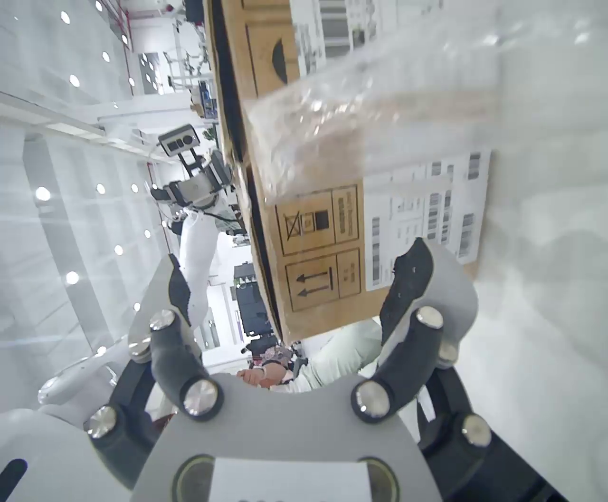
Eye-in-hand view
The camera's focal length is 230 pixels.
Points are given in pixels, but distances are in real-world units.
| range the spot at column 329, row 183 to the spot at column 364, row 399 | 9.5 cm |
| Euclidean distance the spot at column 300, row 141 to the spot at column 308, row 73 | 3.2 cm |
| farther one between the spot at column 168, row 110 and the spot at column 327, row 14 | The spot at column 168, row 110 |
